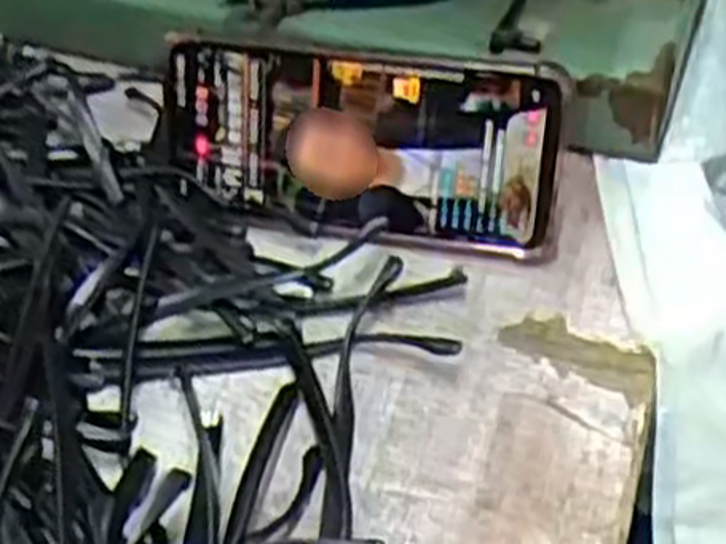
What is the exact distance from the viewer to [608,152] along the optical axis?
0.561 meters

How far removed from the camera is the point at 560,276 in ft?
1.652

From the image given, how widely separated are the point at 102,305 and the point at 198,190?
68mm

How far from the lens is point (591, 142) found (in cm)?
55.8

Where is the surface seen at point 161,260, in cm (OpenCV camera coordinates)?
(-7.8, -0.4, 48.0)

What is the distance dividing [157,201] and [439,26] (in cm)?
16.8

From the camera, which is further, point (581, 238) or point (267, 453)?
point (581, 238)

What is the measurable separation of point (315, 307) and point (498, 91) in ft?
0.363

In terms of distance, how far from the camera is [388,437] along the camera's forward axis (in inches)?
17.33

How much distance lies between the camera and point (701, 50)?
1.977 feet

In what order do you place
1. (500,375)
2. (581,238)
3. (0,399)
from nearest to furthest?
(0,399), (500,375), (581,238)

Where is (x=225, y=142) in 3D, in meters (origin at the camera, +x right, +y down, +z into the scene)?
(-0.057, -0.054, 0.516)

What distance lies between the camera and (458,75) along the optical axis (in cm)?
48.7

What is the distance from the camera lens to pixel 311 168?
510 mm

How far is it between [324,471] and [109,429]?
0.261 ft

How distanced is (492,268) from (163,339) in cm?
13.7

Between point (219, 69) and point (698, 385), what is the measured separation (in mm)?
227

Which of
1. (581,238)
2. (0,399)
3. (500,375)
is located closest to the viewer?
(0,399)

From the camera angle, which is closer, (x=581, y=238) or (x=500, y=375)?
(x=500, y=375)

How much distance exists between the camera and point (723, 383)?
0.474 meters

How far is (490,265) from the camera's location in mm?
508

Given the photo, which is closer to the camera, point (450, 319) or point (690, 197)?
point (450, 319)

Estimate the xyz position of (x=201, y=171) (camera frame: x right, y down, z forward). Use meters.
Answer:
(-0.068, -0.042, 0.523)
